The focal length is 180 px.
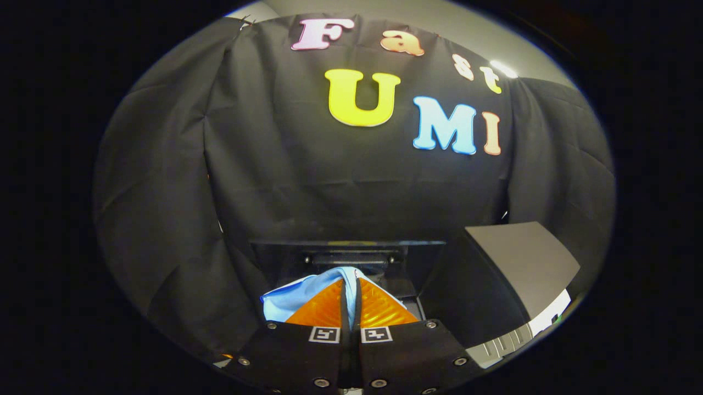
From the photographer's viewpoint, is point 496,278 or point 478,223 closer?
point 496,278

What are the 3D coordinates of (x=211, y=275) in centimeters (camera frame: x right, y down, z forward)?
(-55.7, 31.3, 46.8)

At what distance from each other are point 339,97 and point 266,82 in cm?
31.0

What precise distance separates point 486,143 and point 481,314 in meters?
0.967

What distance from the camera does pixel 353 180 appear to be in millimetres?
762

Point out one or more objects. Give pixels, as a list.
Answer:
- dark open box (351, 255)
- grey machine (522, 274)

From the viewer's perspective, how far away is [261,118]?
0.522 metres

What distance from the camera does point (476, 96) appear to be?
637mm

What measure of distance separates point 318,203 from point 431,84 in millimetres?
850

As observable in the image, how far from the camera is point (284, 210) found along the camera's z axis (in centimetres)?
70.4

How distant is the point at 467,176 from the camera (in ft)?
2.706

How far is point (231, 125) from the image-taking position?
1.532 feet

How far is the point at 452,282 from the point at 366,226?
1.831 feet

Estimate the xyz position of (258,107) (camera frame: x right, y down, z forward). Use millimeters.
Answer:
(-358, -412, 495)

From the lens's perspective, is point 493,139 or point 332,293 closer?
point 332,293

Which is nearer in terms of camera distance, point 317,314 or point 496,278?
point 317,314

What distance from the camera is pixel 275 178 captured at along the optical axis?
64.1 centimetres

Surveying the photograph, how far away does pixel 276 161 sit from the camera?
62.0 cm
